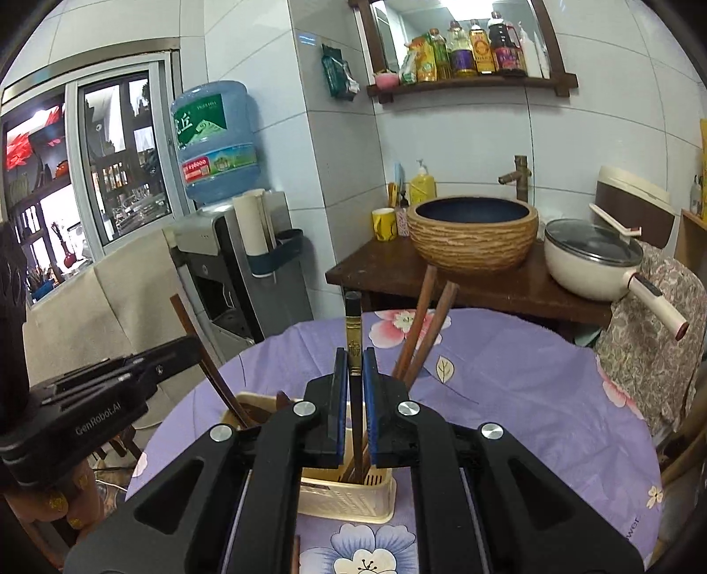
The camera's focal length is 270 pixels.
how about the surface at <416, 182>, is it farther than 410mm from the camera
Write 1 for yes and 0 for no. 1
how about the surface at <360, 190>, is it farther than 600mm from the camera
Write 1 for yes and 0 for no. 1
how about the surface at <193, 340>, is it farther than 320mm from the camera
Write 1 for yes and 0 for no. 0
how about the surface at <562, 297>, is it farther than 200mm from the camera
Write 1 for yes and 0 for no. 1
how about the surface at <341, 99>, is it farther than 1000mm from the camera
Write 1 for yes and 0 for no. 0
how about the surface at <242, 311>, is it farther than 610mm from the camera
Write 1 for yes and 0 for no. 1
